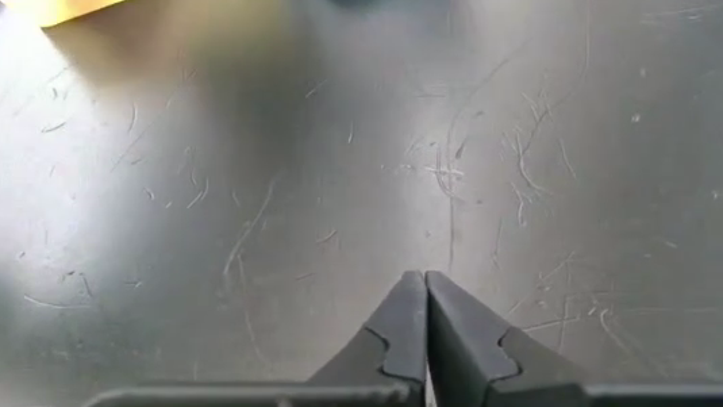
From the lens, point x=642, y=336 is about 0.14 m away.
Along the camera's viewing axis, point x=58, y=195 is 0.26 m out.
From the lens, point x=696, y=37 is about 0.19 m away.
The difference in camera distance, point x=116, y=0 minus point x=369, y=12, is 0.08 m.
The depth of point x=199, y=296 is 0.20 m.
